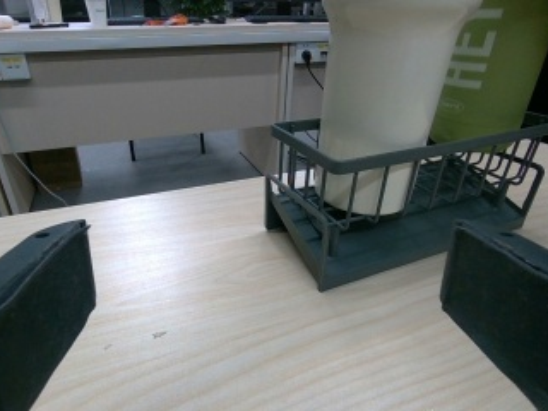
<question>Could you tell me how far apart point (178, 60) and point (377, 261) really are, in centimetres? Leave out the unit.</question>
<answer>132.6</answer>
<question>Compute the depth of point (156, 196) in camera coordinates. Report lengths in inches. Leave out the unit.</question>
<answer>16.2</answer>
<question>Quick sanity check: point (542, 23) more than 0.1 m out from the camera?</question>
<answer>Yes</answer>
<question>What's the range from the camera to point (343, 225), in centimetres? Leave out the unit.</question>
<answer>27.9</answer>
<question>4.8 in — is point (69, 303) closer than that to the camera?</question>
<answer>Yes</answer>
